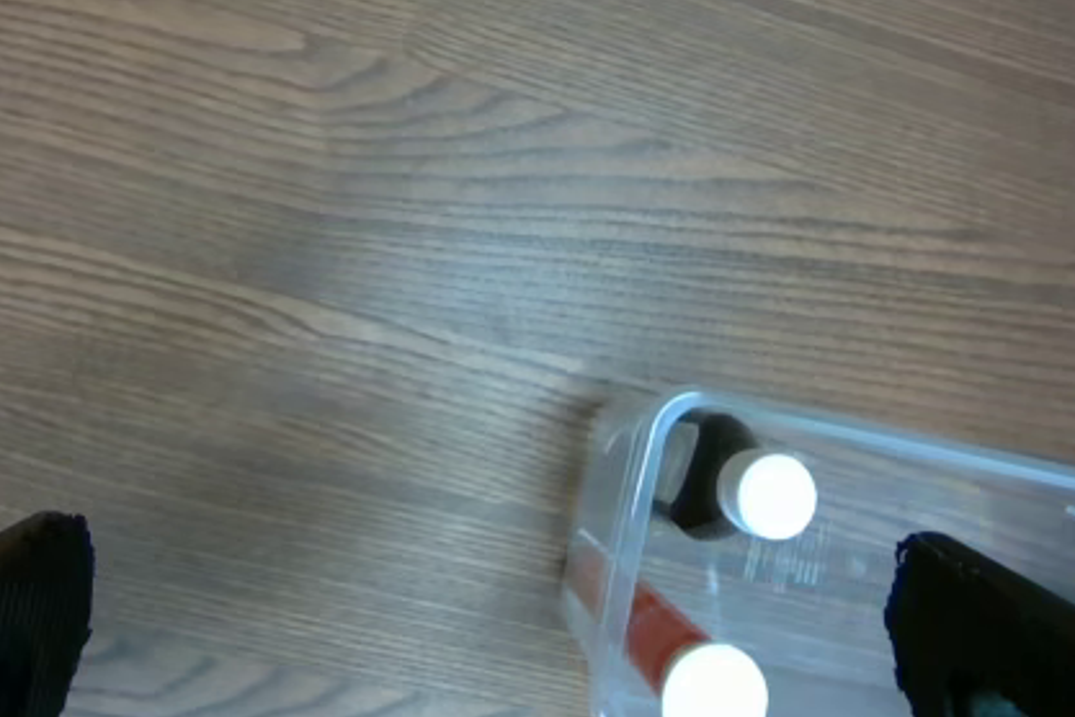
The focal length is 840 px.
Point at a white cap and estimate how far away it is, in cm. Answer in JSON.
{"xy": [769, 491], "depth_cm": 29.5}
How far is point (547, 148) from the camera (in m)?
0.412
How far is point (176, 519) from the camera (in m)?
0.369
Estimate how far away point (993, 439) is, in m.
0.441
